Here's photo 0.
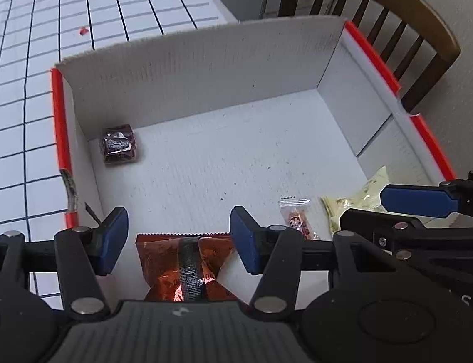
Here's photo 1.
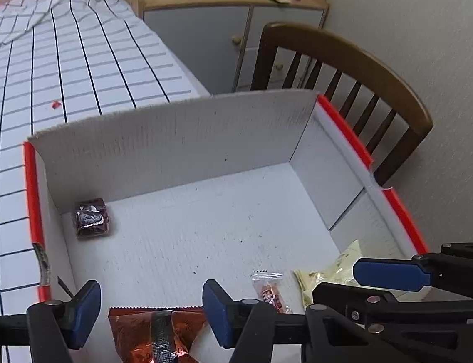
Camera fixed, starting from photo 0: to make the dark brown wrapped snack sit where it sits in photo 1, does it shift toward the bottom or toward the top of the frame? toward the bottom
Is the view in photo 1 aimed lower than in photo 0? no
